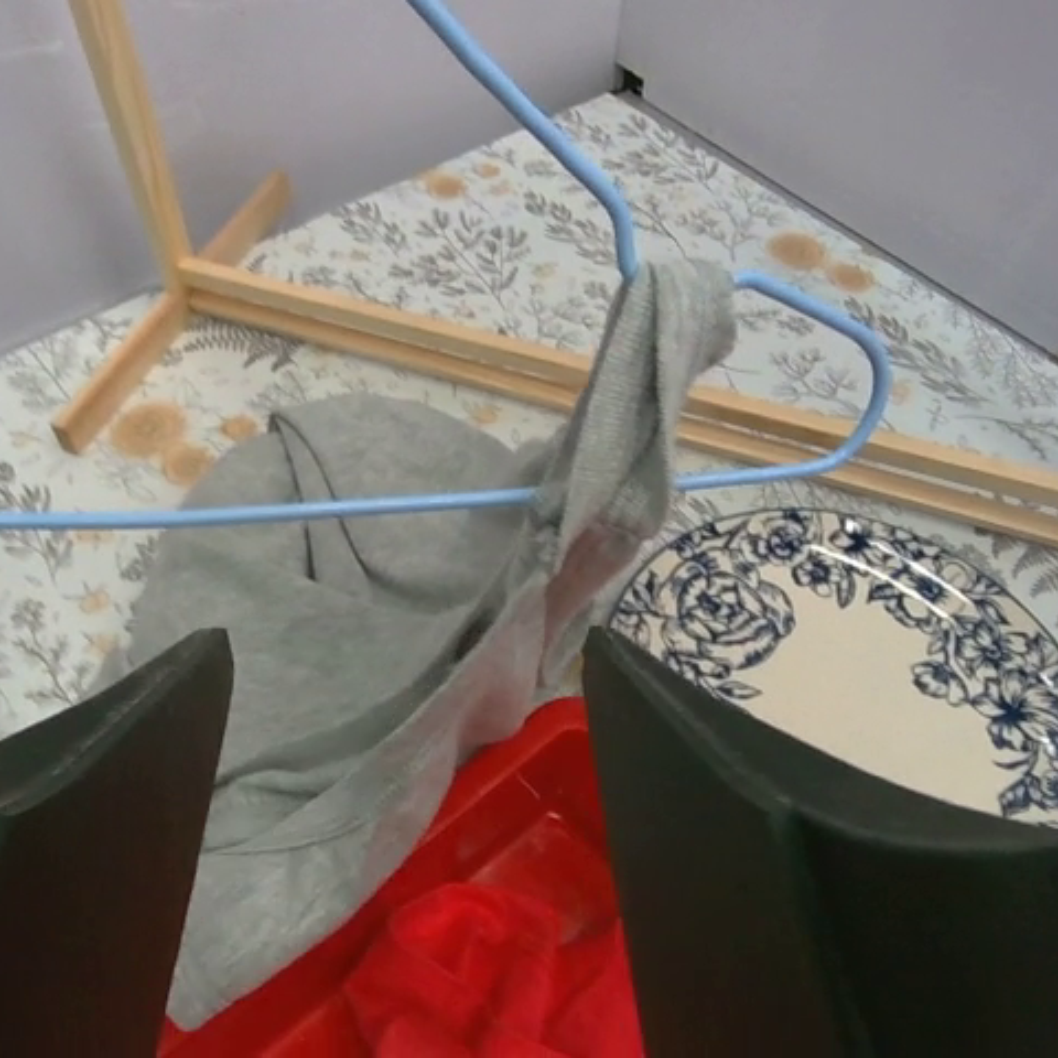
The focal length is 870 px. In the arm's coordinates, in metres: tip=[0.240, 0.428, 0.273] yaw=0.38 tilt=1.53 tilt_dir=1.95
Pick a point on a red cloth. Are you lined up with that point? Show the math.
Red cloth: at (468, 975)
Spot straight below the gripper: (437, 949)
Error right in the picture ≈ 0.012 m
Error up in the picture ≈ -0.009 m
Picture right, in the arm's axes = (cos(yaw), sin(yaw)) = (cos(0.38), sin(0.38)) = (0.929, 0.371)
Picture up, in the arm's axes = (-sin(yaw), cos(yaw)) = (-0.371, 0.929)
Move = error right × picture right + error up × picture up = 0.012 × (0.929, 0.371) + (-0.009) × (-0.371, 0.929) = (0.014, -0.004) m
Target = tip + move = (0.240, 0.428) + (0.014, -0.004) = (0.254, 0.424) m
Distance to move = √(0.014² + (-0.004)²) = 0.015 m
Lined up (within 0.02 m)? 0.015 < 0.02, so yes
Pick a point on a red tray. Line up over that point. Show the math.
Red tray: at (516, 825)
Spot straight below the gripper: (437, 949)
Error right in the picture ≈ 0.034 m
Error up in the picture ≈ 0.050 m
Picture right, in the arm's axes = (cos(yaw), sin(yaw)) = (cos(0.38), sin(0.38)) = (0.929, 0.371)
Picture up, in the arm's axes = (-sin(yaw), cos(yaw)) = (-0.371, 0.929)
Move = error right × picture right + error up × picture up = 0.034 × (0.929, 0.371) + 0.050 × (-0.371, 0.929) = (0.013, 0.059) m
Target = tip + move = (0.240, 0.428) + (0.013, 0.059) = (0.253, 0.487) m
Distance to move = √(0.013² + 0.059²) = 0.060 m
Lined up before moving (within 0.02 m)? 0.060 ≥ 0.02, so no
